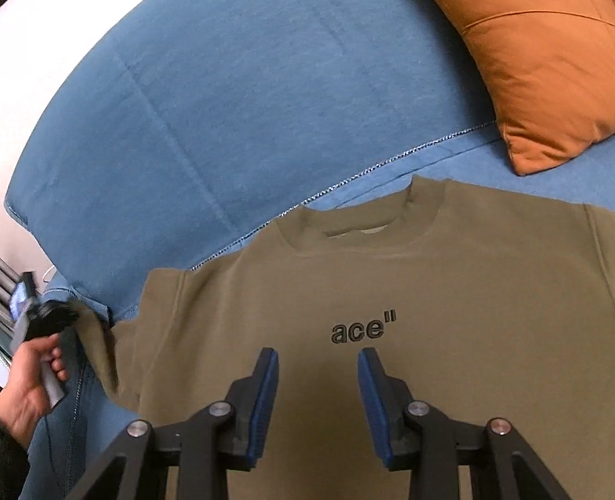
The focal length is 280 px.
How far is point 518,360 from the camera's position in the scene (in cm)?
15.1

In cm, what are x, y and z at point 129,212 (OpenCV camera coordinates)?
(-28.8, -6.8, 38.2)

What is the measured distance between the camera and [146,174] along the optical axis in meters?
0.352

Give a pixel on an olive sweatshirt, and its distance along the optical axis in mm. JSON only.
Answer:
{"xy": [429, 297], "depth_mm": 216}

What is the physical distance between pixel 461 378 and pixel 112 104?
20.57 inches

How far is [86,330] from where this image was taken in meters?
0.412

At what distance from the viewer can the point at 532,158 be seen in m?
0.240

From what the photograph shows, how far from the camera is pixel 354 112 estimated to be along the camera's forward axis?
326 mm

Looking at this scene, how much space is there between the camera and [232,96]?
306 mm

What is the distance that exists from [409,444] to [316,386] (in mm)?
163

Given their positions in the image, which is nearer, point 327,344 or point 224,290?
point 327,344

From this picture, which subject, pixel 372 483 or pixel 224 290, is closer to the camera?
pixel 372 483

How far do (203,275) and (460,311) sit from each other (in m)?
0.311

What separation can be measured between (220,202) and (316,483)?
369 millimetres

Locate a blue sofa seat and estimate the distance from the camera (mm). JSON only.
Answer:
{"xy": [474, 160], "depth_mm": 313}

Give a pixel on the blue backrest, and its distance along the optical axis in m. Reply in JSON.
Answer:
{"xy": [232, 87], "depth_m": 0.301}

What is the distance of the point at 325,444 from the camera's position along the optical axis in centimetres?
17.5

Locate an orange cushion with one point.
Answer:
(556, 60)

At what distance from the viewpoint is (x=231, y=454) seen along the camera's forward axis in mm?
59

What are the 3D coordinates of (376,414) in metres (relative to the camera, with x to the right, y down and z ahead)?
(0.022, 0.053, 0.076)

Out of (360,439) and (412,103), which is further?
(412,103)
